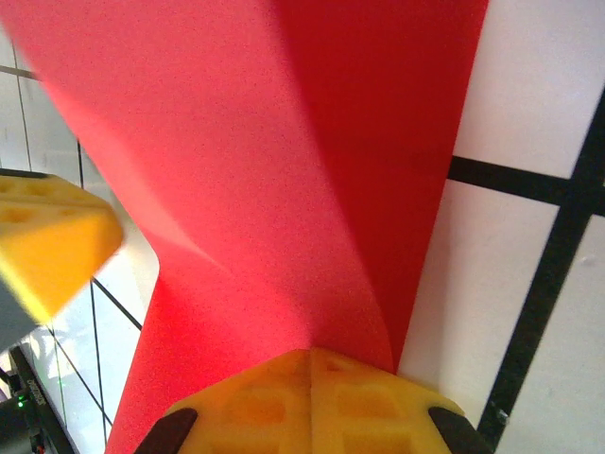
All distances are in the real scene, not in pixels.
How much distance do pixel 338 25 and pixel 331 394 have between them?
0.068 m

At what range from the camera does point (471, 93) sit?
5.8 centimetres

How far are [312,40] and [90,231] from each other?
9.8 centimetres

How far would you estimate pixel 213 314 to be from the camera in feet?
0.386

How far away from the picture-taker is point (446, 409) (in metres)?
0.062

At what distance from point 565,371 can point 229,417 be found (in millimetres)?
54

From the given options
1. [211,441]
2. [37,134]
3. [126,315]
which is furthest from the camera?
[37,134]

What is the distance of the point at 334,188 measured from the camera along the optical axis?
7.8cm

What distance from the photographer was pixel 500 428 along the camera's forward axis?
0.213 ft

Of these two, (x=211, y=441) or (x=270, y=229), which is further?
(x=270, y=229)

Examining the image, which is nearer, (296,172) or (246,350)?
(296,172)

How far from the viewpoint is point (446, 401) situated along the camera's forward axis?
0.065 metres

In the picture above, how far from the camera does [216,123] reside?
99 mm

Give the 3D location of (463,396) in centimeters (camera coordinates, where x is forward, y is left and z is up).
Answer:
(6.9, -3.0, -3.1)

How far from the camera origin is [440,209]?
65 mm

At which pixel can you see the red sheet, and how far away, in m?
(284,170), 0.086 m

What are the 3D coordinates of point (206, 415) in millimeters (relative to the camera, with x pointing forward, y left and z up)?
(62, 16, -31)
